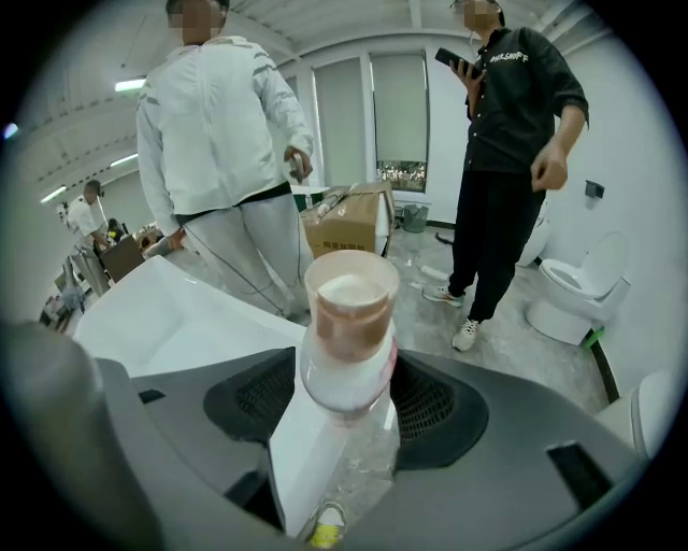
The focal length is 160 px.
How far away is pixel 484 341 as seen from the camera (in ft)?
2.469

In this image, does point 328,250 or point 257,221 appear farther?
point 328,250

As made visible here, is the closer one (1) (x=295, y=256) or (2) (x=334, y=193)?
(1) (x=295, y=256)

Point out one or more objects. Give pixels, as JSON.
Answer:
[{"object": "bottle", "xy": [346, 335]}]

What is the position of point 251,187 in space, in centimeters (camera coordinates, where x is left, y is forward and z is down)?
(27.9, 41.3, -25.7)

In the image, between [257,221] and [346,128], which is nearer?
[257,221]

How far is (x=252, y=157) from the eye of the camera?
0.372 m

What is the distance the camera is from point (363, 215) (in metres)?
1.107

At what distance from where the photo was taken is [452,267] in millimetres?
1343

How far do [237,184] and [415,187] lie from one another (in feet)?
8.100

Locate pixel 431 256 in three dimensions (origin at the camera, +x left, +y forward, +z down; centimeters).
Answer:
(-87.7, 151.2, -17.2)

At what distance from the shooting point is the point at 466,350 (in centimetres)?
74.2

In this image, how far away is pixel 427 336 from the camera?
2.811ft

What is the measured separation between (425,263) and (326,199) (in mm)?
1064

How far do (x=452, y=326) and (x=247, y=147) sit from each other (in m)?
1.279

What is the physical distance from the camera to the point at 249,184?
40.6 cm

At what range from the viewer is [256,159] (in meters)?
0.384

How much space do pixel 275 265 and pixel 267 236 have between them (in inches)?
5.82
